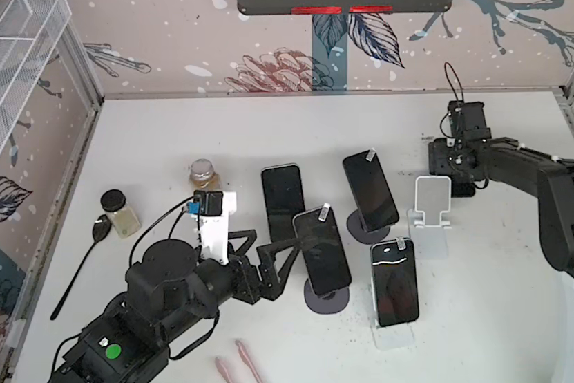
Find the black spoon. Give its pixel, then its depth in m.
(101, 227), 0.988 m
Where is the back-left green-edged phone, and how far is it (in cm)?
(284, 195), 89.7 cm
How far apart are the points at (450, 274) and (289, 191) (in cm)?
34.2
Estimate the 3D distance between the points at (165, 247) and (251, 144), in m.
0.60
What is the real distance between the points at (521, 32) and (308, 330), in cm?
80.7
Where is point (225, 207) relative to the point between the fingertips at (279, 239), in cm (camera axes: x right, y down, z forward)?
-6.4, -5.7, -7.6
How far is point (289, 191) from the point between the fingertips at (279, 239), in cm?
19.0
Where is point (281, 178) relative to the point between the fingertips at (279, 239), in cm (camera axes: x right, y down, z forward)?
-0.7, -7.1, 17.8
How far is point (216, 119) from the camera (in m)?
1.23
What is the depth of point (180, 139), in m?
1.15
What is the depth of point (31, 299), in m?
0.96
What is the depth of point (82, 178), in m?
1.10
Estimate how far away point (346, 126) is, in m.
1.25
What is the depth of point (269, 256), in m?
0.61
